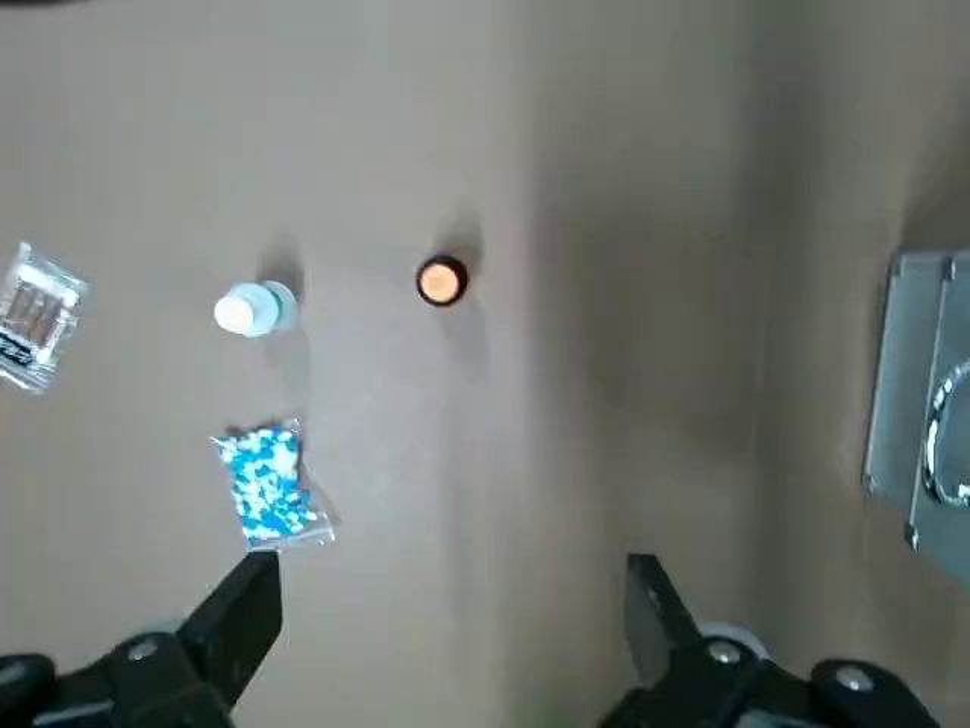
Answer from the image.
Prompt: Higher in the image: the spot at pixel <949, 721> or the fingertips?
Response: the fingertips

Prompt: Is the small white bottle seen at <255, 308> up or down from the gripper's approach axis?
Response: up

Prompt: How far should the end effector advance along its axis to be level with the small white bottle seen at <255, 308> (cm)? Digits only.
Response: 34.2

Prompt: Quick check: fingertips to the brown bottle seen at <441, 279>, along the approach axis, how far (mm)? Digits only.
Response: 336

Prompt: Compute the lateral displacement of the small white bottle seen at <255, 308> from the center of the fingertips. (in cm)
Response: 19.2 left

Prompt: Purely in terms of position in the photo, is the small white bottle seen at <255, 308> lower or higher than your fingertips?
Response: higher

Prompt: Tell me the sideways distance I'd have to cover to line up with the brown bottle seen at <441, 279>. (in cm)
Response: 3.5 left

